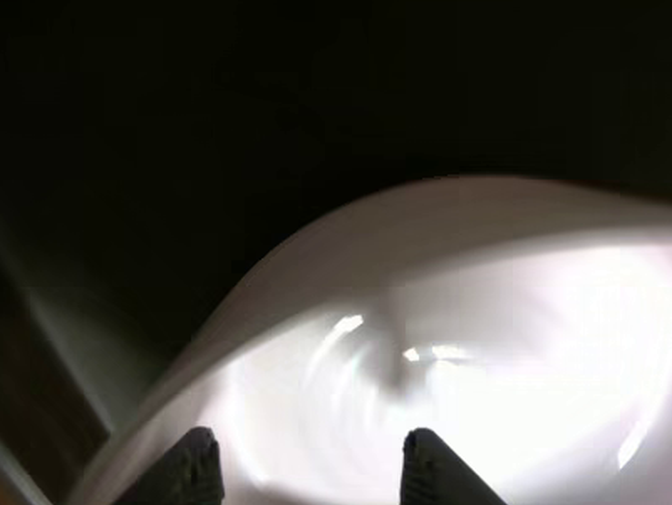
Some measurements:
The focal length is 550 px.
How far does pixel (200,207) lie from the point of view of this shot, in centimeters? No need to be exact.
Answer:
9
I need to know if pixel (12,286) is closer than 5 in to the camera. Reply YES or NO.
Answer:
YES
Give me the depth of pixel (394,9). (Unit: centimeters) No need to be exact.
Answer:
8
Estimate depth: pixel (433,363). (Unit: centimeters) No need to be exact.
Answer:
11
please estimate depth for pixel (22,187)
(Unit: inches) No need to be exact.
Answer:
3
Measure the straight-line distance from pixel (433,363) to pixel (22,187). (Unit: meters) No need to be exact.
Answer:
0.08
